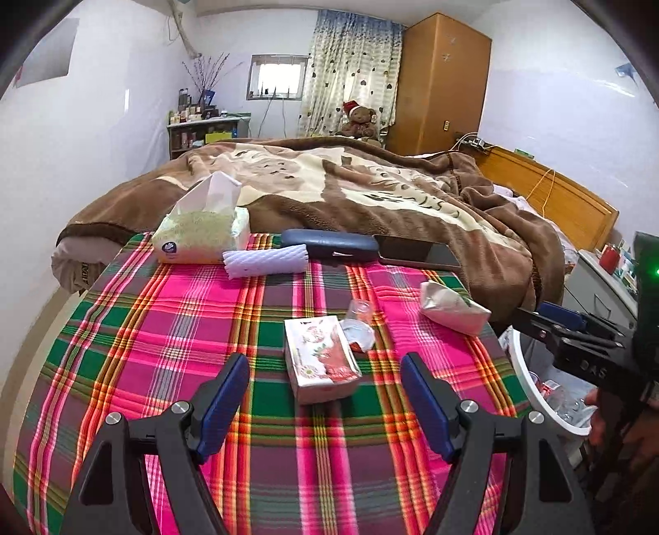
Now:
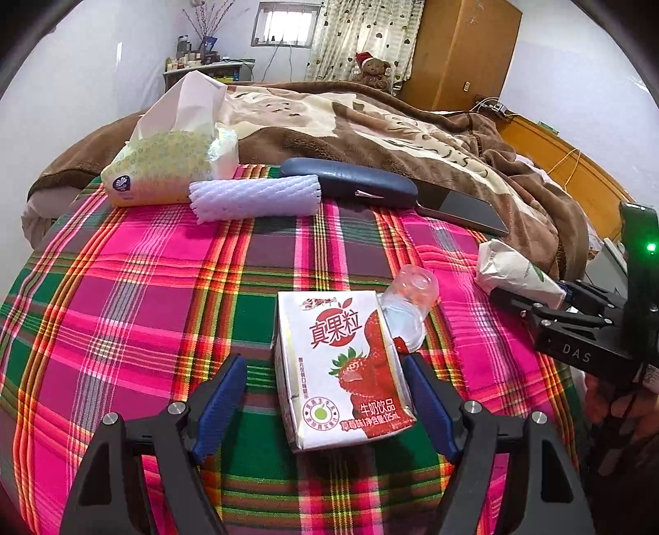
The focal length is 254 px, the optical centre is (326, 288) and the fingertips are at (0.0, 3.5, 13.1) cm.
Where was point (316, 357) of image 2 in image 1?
[306, 347]
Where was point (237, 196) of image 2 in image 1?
[254, 262]
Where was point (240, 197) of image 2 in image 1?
[256, 262]
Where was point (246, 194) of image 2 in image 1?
[260, 260]
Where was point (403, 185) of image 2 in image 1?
[367, 244]
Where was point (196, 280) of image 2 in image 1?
[233, 314]
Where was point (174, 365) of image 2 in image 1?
[224, 360]
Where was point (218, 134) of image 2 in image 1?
[236, 215]
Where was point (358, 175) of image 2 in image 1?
[335, 240]
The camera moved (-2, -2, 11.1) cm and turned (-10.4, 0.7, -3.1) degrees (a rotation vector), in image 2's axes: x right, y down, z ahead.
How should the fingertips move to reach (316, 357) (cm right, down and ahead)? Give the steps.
Same point in image 1: (306, 347)
Lens distortion: small
Without the rotation = (306, 347) rotated by (10.4, -0.7, 3.1) degrees = (302, 299)
Shift in y = 299 - 357 = -58 px
Pixels from centre = 299 - 288 = 11 px
Depth = (focal length × move down - pixels from centre × move ahead) / shift = (254 × (-2) - 11 × 11.1) / (-58) = (-508 - 122.1) / (-58) = -630.1 / (-58) = 10.9 cm
Right of the camera = (x - centre x) × depth / focal length = (316 - 326) × 10.9 / 254 = -0.4 cm
Down from the camera = (y - centre y) × depth / focal length = (357 - 288) × 10.9 / 254 = 3.0 cm
From the fingertips = (right, down, depth) - fingertips = (-0.4, 3.0, 10.9) - (0.0, 3.5, 13.1) = (-0.4, -0.5, -2.2) cm
Between the fingers? maybe
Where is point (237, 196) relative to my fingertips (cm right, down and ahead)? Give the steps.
Same point in image 1: (254, 262)
Lens distortion: too large to triangulate
Estimated depth ≈ 17.9 cm
Right of the camera ≈ -6.9 cm
Down from the camera ≈ -7.1 cm
From the fingertips = (right, down, depth) - fingertips = (-6.9, -7.1, 17.9) - (0.0, 3.5, 13.1) = (-6.9, -10.6, 4.8) cm
Between the fingers? no
